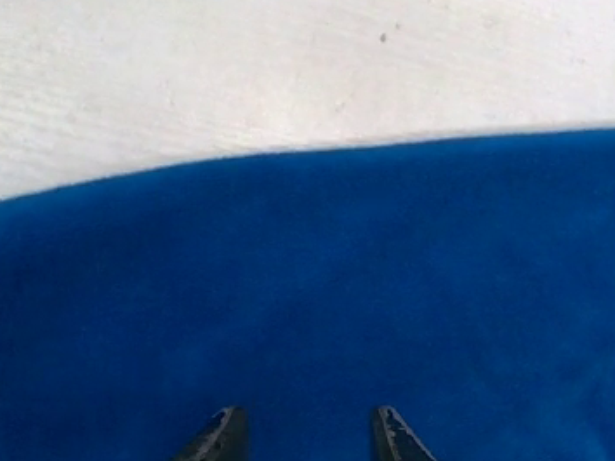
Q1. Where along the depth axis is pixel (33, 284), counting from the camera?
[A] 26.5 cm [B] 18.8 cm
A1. B

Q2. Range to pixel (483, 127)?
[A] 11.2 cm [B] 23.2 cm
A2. B

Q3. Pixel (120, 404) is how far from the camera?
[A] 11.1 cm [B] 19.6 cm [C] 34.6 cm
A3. B

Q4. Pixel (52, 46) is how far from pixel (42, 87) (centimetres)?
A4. 1.2 cm

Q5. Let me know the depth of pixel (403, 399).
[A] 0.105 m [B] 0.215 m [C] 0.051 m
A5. B

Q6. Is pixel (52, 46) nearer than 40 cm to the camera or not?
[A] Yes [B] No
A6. A

